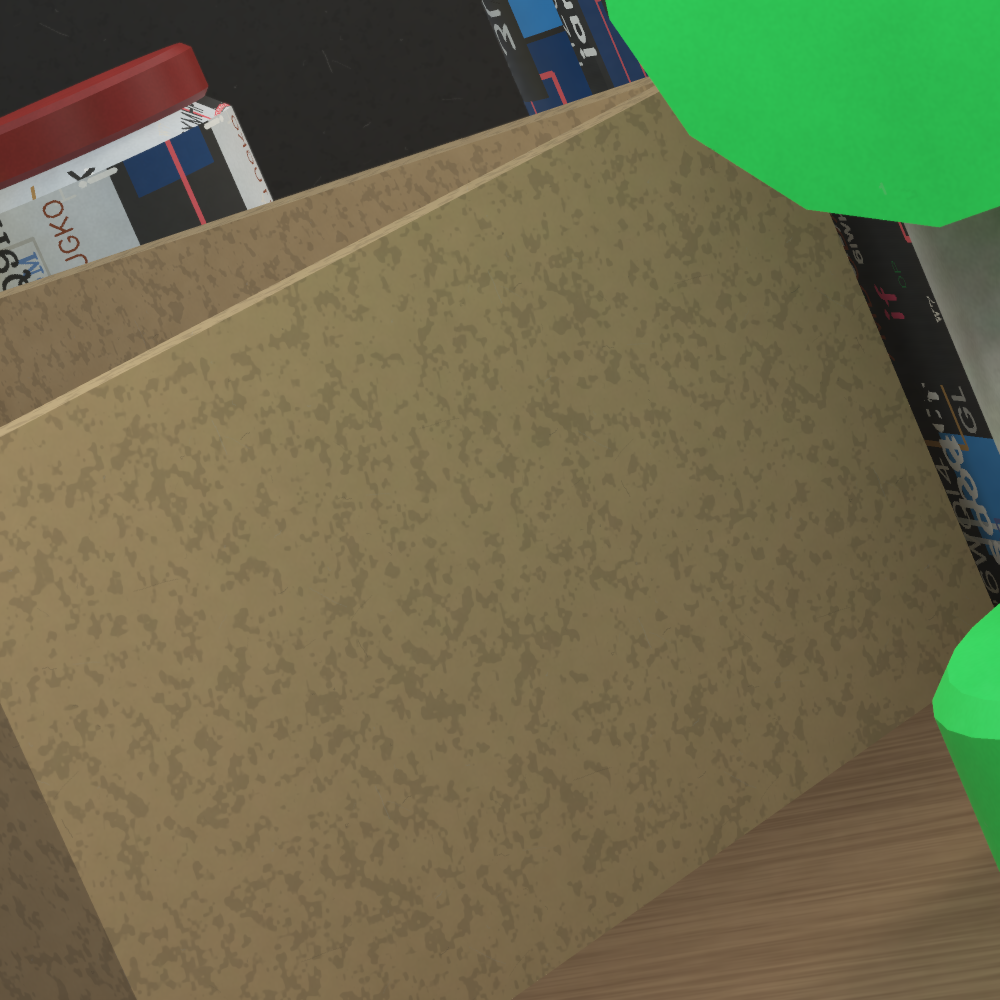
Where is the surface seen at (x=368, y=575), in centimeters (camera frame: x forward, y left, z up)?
(67.9, 2.1, -1.2)

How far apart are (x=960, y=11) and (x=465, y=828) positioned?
0.610ft

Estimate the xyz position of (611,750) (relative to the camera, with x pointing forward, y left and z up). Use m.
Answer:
(0.706, -0.019, -0.042)

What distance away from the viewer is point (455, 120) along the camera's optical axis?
366.1 centimetres

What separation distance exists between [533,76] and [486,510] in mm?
266

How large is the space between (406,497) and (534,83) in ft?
0.905

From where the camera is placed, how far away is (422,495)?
68.9 centimetres

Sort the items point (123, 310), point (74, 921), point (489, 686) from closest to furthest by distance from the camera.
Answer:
1. point (74, 921)
2. point (489, 686)
3. point (123, 310)

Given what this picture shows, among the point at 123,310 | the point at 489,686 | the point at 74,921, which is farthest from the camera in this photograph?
the point at 123,310

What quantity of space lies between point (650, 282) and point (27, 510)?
0.447 ft

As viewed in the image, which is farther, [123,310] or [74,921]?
[123,310]

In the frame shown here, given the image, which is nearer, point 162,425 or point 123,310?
point 162,425

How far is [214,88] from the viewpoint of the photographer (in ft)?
11.953

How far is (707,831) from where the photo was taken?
0.717 m

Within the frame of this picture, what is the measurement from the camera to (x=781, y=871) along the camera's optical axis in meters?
0.691

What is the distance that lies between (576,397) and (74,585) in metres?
0.108

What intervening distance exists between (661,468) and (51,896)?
140mm

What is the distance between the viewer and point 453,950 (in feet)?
2.230

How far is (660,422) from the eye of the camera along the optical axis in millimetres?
724

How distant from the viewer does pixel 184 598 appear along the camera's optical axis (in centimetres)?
65.6

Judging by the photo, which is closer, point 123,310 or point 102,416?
point 102,416

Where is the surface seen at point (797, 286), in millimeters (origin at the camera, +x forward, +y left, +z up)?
(749, -53, 38)

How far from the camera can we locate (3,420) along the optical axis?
0.944m
